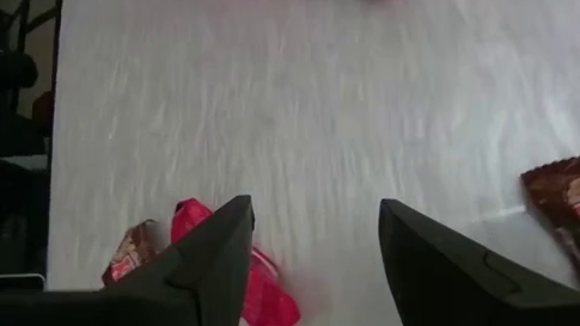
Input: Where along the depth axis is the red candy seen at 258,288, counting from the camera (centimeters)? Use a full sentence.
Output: The red candy seen at 258,288 sits 17.7 cm from the camera.
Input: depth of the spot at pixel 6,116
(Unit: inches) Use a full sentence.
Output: Seen from the camera, the spot at pixel 6,116 lies at a depth of 39.1 in.
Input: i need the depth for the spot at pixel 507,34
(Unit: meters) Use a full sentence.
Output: From the viewpoint of this photo, the spot at pixel 507,34 is 0.171 m away.
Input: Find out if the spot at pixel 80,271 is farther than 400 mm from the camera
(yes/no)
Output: No.
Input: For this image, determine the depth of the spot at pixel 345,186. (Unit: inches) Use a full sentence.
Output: The spot at pixel 345,186 is at a depth of 7.5 in.
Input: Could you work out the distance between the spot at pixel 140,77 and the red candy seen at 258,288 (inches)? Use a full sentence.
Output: The vector from the spot at pixel 140,77 to the red candy seen at 258,288 has a length of 7.0 in.
